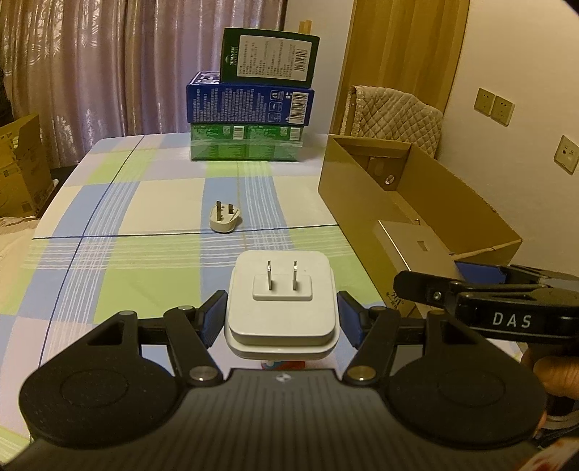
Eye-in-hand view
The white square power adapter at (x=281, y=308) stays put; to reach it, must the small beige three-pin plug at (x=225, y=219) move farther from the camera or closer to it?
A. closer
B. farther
A. closer
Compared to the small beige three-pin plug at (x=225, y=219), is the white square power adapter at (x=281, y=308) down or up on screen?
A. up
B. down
B. down
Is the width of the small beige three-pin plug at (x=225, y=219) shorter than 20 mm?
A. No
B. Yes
A. No
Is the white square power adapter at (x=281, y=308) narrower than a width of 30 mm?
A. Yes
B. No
B. No
